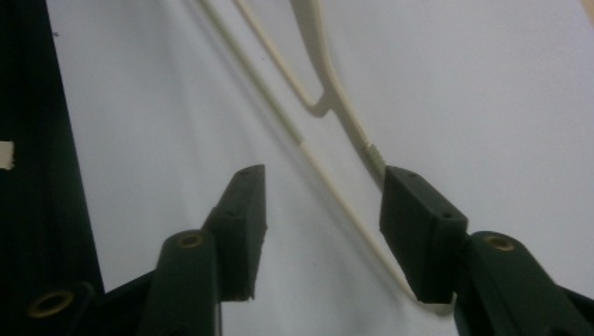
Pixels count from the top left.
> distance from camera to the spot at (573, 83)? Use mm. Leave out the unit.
300
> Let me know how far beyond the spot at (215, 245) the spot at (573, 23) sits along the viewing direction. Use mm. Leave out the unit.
250
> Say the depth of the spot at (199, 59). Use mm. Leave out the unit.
214
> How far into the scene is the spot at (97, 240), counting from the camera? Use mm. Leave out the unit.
176
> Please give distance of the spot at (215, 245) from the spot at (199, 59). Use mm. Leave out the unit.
180
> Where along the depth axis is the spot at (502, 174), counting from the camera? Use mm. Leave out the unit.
255
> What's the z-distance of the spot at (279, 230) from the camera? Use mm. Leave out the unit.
201
